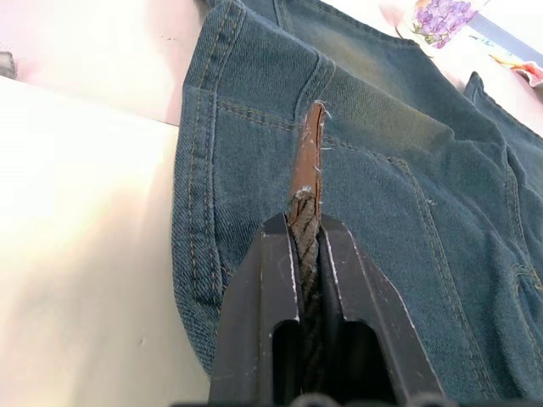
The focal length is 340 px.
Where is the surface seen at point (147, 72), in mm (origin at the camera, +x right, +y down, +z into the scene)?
(-77, -81, 209)

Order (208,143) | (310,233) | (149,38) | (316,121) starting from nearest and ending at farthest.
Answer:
(310,233) < (316,121) < (208,143) < (149,38)

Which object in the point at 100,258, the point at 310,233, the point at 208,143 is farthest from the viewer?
the point at 208,143

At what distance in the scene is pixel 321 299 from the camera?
67 mm

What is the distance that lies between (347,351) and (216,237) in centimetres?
7.3

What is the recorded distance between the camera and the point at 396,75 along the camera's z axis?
0.34 meters

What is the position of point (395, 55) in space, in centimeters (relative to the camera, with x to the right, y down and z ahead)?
(13.6, -15.8, 36.0)

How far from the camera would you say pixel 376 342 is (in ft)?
0.18

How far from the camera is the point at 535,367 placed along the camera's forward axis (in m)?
0.17

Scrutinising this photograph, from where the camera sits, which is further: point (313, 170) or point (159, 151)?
point (159, 151)

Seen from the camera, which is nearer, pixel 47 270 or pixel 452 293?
pixel 47 270

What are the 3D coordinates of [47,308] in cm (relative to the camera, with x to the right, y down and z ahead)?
(-7.3, 3.5, 10.9)

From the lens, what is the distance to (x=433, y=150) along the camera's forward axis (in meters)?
0.27

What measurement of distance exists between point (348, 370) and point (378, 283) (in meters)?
0.02

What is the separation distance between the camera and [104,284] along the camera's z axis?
11.9 cm

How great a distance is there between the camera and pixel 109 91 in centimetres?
18.4

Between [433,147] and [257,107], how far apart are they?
159 millimetres

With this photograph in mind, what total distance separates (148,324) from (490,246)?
22.3 cm

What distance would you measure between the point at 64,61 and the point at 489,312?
0.919 feet

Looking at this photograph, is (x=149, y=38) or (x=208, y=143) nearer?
(x=208, y=143)

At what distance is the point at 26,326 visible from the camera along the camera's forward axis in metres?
0.10

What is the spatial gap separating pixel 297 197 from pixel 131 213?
0.09 metres

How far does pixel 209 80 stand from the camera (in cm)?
18.9
